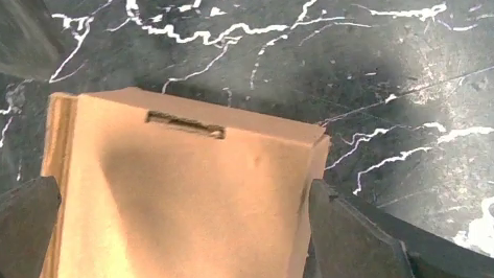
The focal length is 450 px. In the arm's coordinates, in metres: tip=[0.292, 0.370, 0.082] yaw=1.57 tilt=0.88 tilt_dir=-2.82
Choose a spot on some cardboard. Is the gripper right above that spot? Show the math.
Cardboard: pixel (185, 174)
Spot straight below the gripper: (193, 182)
Offset right in the image ≈ -0.003 m
Offset up in the image ≈ 0.002 m
Image right, in the arm's axes = (cos(yaw), sin(yaw)) = (cos(1.57), sin(1.57)) = (0.001, 1.000)
Image up, in the arm's axes = (-sin(yaw), cos(yaw)) = (-1.000, 0.001)
Move = offset right × image right + offset up × image up = -0.003 × (0.001, 1.000) + 0.002 × (-1.000, 0.001) = (-0.002, -0.003) m
New position = tip + move = (0.292, 0.370) + (-0.002, -0.003) = (0.290, 0.367) m
Distance to move = √((-0.002)² + (-0.003)²) = 0.004 m
Lined up (within 0.02 m)? 0.004 < 0.02, so yes
